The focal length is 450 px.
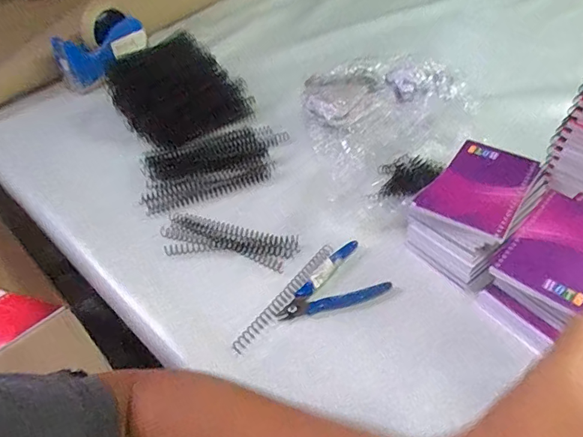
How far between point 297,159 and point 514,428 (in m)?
0.47

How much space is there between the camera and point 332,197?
20.40 inches

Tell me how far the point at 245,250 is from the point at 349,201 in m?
0.13

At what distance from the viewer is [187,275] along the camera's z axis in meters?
0.50

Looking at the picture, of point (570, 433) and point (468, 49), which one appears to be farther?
point (468, 49)

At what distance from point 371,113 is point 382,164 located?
0.07 meters

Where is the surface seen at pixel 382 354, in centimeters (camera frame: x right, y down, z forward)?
(8.5, 12.8, 42.3)

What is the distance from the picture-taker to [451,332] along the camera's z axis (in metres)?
0.43

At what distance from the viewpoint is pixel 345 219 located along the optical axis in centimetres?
52.0

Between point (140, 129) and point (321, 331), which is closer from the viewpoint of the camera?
point (321, 331)

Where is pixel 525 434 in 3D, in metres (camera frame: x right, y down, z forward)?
(0.089, 0.082, 0.172)

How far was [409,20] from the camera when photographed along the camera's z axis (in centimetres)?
95.8

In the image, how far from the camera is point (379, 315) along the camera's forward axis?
0.45 m

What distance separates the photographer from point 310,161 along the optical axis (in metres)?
0.59

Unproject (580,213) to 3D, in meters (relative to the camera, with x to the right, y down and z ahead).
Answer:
(0.279, -0.004, 0.435)

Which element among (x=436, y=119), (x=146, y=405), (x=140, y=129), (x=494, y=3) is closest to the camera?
(x=146, y=405)

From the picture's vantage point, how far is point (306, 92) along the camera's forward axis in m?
0.64

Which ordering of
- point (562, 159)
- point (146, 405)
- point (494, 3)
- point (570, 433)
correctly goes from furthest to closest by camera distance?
point (494, 3)
point (562, 159)
point (146, 405)
point (570, 433)

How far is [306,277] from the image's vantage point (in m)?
0.47

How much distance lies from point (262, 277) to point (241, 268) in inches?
1.08

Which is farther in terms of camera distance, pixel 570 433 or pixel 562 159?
pixel 562 159

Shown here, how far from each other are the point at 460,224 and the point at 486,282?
6.5 cm

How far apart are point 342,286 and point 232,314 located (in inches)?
4.59
